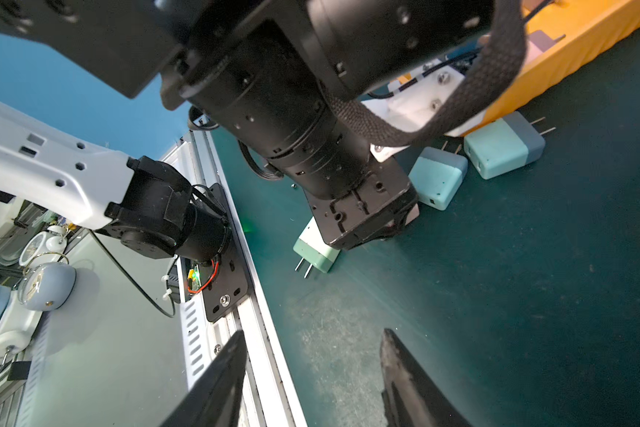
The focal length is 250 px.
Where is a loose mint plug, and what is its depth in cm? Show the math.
Position in the image: (313, 251)
Endpoints: (297, 240), (332, 263)
Span in pixels = √((332 - 297)² + (263 - 240)²) = 42 px
True span ≈ 4.5 cm
Depth = focal length × true span / span in pixels = 250 × 4.5 / 42 = 26.8 cm
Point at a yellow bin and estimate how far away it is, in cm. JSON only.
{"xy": [565, 61], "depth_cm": 20.1}
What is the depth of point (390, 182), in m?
0.160
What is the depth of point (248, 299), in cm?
30.5
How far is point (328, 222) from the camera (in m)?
0.177
